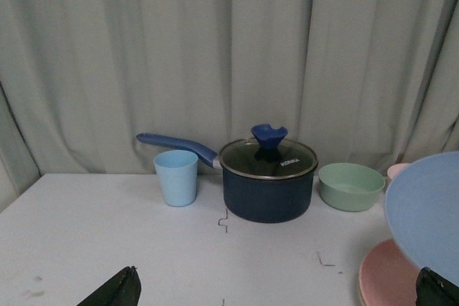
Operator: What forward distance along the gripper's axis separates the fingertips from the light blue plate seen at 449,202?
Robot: Roughly 25.1 cm.
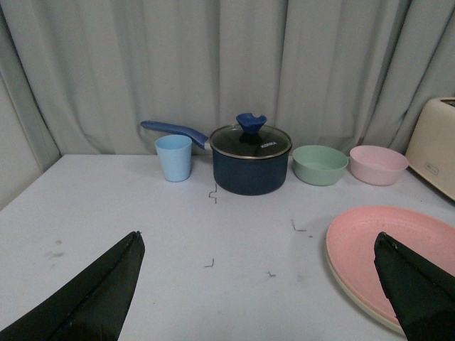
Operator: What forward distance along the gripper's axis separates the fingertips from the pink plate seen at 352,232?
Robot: Roughly 26.7 cm.
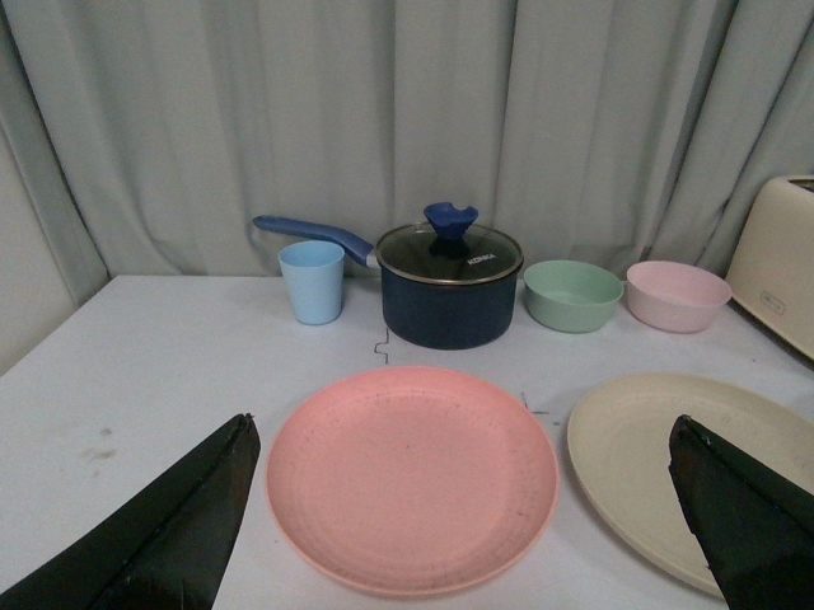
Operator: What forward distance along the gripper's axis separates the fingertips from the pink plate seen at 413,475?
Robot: Roughly 21.6 cm.
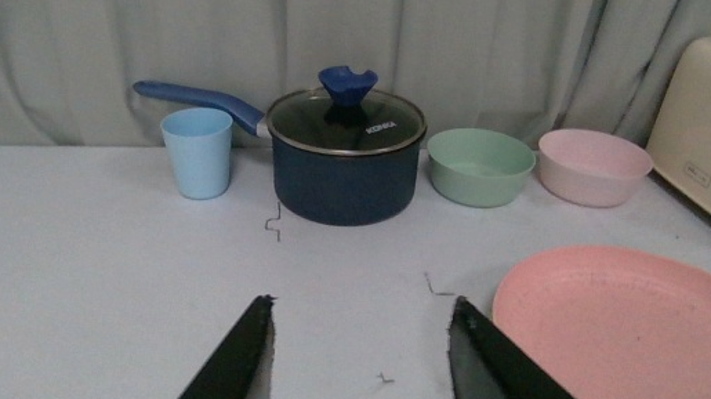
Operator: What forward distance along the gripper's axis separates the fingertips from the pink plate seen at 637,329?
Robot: Roughly 23.9 cm.
